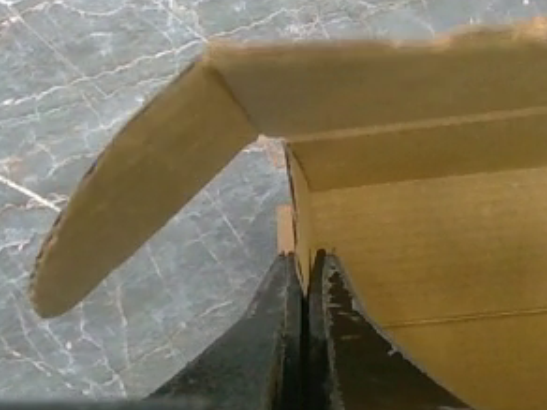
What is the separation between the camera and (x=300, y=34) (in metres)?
0.261

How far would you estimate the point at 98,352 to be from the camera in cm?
22.3

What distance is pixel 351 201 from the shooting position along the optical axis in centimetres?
18.7

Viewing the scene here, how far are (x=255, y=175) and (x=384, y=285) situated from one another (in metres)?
0.062

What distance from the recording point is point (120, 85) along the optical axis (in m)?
0.255

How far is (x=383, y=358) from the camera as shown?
93 millimetres

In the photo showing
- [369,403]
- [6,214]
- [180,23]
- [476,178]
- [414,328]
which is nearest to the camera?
[369,403]

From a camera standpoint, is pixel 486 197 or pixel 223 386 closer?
pixel 223 386

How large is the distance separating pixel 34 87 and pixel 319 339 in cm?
18.6

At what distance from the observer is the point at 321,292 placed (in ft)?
0.404

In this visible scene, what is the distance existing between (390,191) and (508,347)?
6.0 centimetres

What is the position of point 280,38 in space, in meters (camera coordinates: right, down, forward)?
(0.003, -0.059, 0.261)

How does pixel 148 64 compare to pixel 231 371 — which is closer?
pixel 231 371

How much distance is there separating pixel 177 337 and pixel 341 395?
0.149 metres

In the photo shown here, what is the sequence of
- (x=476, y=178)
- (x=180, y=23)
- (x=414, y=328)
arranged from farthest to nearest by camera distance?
(x=180, y=23)
(x=414, y=328)
(x=476, y=178)

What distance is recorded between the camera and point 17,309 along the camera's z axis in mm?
229

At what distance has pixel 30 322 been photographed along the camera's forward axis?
22.7 cm

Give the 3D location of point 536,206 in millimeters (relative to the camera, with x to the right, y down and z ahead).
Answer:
(70, 0, 192)

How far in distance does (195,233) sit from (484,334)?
9.3cm

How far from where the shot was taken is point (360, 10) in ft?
0.866

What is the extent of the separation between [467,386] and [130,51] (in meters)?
0.158

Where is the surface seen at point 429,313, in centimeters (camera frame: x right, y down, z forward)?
(4.5, 3.1, 21.0)

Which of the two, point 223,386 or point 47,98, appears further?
point 47,98
